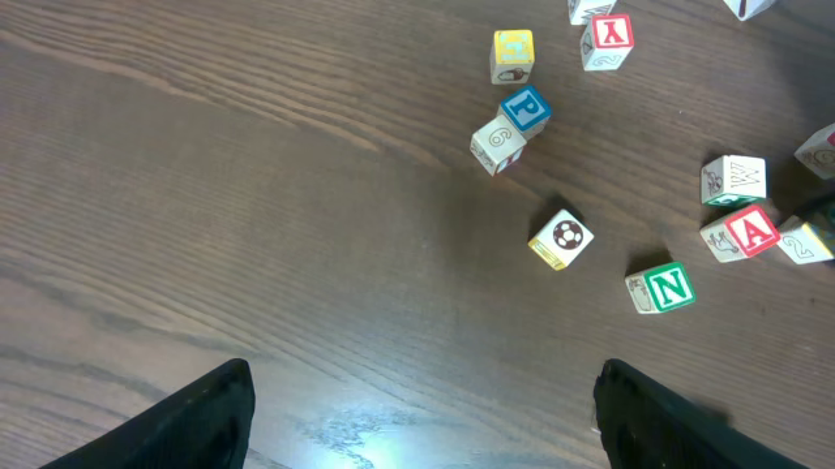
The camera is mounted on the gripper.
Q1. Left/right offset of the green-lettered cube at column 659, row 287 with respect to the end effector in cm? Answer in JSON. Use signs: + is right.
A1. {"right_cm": 16.7}

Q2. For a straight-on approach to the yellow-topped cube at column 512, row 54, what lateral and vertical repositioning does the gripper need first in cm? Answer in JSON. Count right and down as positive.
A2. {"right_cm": 7.3, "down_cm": -5.4}

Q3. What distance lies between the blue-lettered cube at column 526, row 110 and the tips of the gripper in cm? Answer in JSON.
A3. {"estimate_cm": 27.5}

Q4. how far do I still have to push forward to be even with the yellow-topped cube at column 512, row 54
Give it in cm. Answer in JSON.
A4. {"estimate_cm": 29.2}

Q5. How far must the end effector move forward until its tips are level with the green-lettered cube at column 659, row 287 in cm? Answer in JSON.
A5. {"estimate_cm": 17.7}

